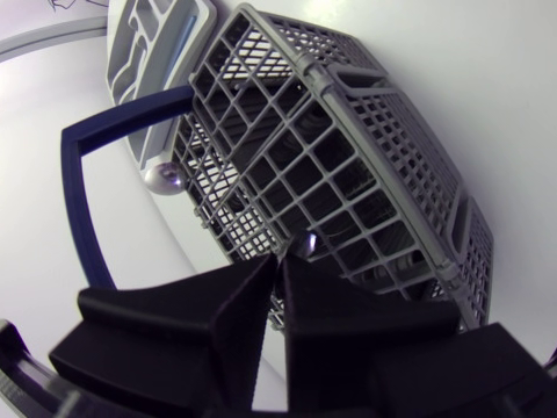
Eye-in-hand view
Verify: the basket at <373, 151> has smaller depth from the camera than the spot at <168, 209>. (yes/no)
yes
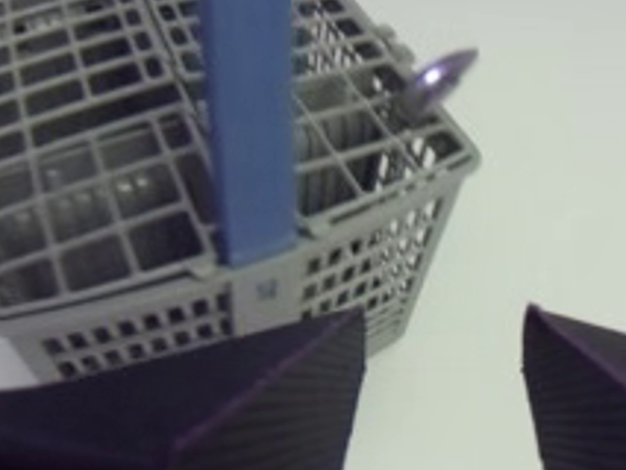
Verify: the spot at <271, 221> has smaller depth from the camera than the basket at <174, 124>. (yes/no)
yes
